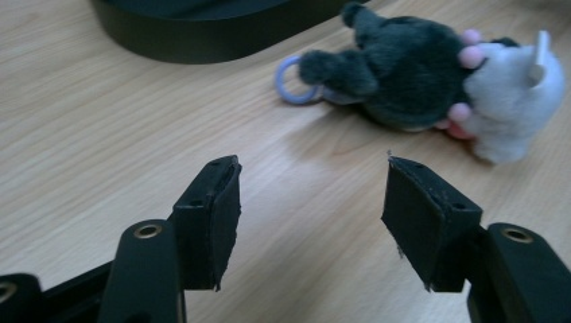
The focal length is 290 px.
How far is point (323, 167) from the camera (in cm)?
15.6
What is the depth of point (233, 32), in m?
0.185
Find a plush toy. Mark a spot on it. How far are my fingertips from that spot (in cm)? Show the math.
Where the fingertips would meet: at (310, 181), depth ≈ 11.4 cm
Plush toy: at (428, 78), depth ≈ 14.2 cm
Forward = object depth − fingertip depth = 14.2 − 11.4 = 2.8 cm
Right of the fingertips ≈ 6.0 cm
Down from the fingertips ≈ -4.8 cm
Total distance = √(forward² + right² + down²) = √(2.8² + 6.0² + (-4.8)²) = 8.2 cm
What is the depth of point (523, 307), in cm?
4.8
